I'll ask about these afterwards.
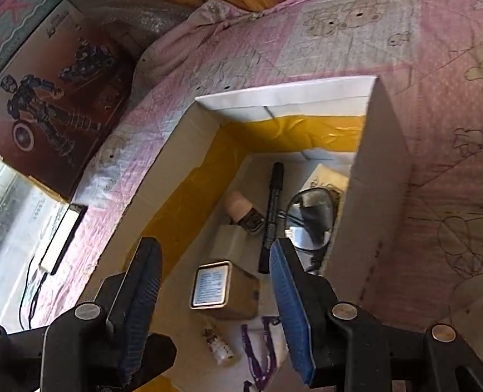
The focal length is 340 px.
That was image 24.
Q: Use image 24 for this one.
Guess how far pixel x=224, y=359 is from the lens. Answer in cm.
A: 31.7 centimeters
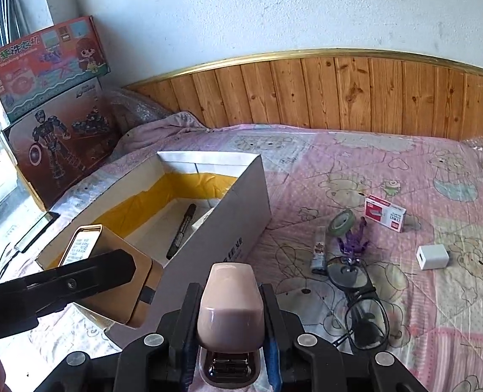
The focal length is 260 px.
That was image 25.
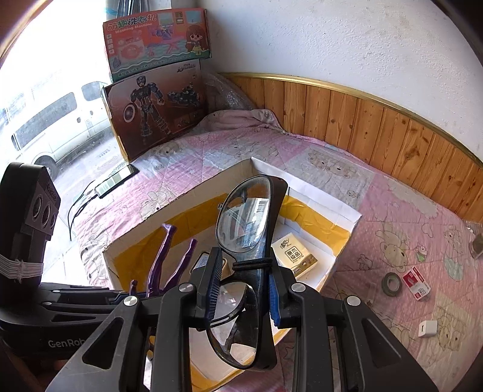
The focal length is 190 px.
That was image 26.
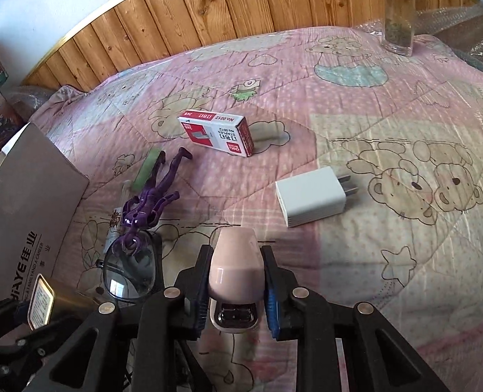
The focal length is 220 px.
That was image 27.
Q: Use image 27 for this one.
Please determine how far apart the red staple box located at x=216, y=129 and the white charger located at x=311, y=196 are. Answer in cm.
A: 9.9 centimeters
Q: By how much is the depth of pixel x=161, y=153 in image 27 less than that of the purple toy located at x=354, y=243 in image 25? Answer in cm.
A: 13.1 centimeters
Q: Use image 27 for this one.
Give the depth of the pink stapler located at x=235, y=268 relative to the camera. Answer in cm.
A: 8.4 centimeters
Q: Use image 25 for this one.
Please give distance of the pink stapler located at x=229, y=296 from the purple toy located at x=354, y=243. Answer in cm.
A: 28.1 centimeters
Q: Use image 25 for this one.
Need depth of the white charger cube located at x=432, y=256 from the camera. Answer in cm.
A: 27.4 centimeters
